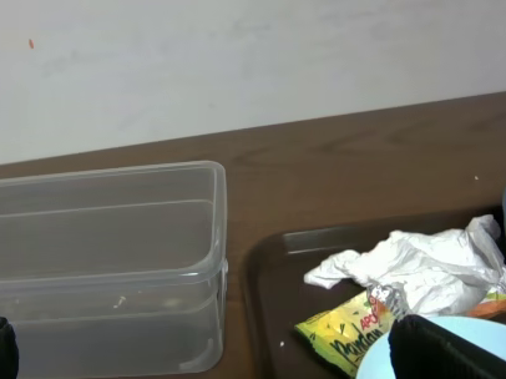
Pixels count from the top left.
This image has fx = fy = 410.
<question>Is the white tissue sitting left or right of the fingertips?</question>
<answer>Right.</answer>
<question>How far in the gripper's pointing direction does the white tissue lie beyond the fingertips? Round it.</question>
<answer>17 cm.</answer>
